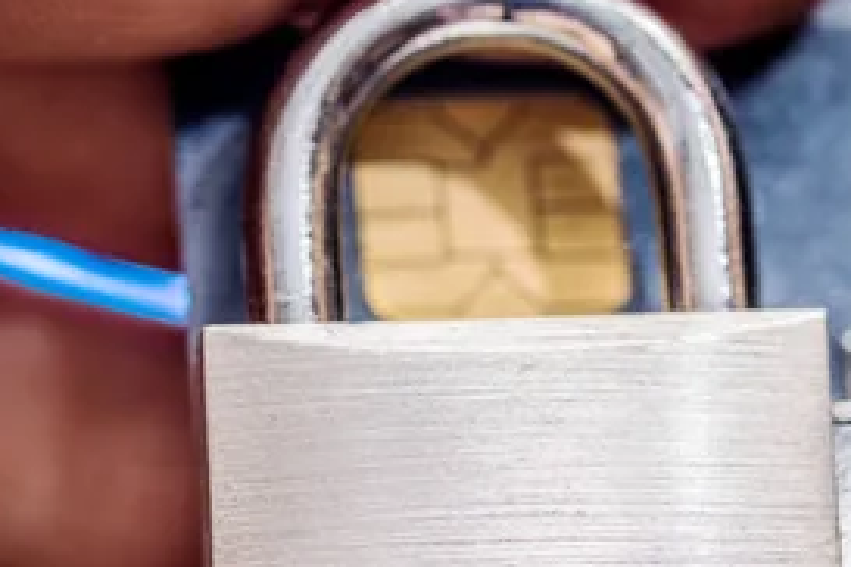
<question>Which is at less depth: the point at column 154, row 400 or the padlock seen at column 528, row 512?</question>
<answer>the padlock seen at column 528, row 512</answer>
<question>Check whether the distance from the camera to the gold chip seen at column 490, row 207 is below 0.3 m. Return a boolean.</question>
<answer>true</answer>
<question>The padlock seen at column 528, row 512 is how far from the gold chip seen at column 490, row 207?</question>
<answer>around 0.024 m</answer>
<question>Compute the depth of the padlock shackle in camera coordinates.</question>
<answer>around 0.159 m</answer>
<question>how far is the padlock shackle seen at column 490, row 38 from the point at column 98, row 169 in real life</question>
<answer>around 0.027 m</answer>
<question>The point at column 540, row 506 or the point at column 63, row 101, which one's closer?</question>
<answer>the point at column 540, row 506</answer>
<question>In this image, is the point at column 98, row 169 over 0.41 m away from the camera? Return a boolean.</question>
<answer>false</answer>
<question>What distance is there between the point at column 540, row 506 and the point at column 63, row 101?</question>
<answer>around 0.042 m</answer>
